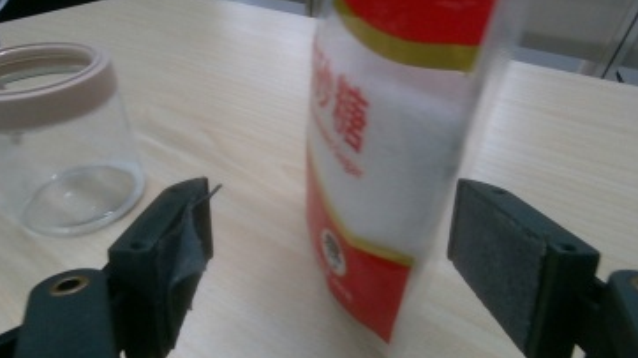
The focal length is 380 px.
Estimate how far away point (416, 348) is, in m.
0.18
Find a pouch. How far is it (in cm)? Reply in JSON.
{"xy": [393, 131], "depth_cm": 11.6}
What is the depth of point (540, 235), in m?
0.07
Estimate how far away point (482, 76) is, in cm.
9.6
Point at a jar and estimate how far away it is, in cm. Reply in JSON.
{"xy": [44, 131], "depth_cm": 18.7}
